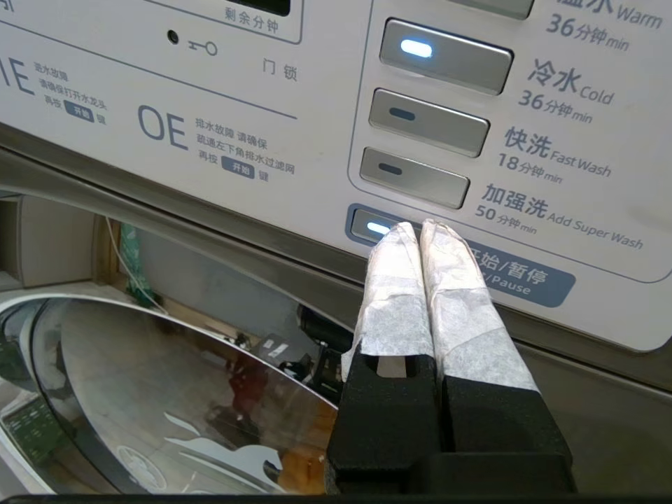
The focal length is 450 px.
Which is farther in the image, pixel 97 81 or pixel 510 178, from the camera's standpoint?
pixel 97 81

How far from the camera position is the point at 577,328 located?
0.122 meters

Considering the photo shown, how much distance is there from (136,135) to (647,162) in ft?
0.456

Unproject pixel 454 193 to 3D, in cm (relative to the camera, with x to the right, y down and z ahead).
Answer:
(2.9, -1.5, 11.0)

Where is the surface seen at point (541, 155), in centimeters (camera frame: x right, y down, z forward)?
(4.7, -2.2, 10.1)

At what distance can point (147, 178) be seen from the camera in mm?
148

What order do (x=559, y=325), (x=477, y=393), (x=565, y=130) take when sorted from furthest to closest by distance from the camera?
(x=559, y=325) > (x=565, y=130) > (x=477, y=393)

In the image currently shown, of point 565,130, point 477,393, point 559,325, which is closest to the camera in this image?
point 477,393

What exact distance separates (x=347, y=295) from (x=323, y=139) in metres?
0.050

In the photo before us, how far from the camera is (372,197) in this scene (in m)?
0.121

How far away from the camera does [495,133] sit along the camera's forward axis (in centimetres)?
10.1

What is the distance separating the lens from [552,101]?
0.096 metres

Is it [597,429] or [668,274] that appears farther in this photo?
[597,429]

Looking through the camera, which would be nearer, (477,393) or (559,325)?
(477,393)

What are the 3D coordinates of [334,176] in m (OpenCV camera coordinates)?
(0.000, -0.021, 0.124)

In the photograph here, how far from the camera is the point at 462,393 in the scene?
0.076 m

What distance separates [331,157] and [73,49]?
8.0 cm

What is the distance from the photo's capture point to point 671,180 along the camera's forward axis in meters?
0.092

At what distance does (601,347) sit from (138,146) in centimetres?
14.9

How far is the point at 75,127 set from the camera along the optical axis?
0.485ft

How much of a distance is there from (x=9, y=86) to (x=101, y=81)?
0.038m

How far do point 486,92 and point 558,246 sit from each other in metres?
0.043

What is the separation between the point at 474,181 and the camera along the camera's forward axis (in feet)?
0.353
